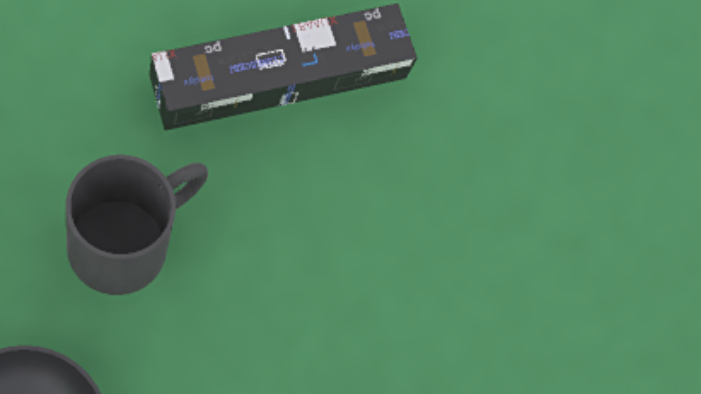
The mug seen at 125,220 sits thirty-seven inches from the camera.
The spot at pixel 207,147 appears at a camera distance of thirty-eight inches.
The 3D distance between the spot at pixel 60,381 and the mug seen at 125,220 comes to five inches.
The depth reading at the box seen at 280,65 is thirty-eight inches.
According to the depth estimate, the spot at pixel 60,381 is thirty-four inches from the camera.
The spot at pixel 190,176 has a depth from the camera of thirty-four inches.
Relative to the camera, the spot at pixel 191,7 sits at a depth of thirty-nine inches.
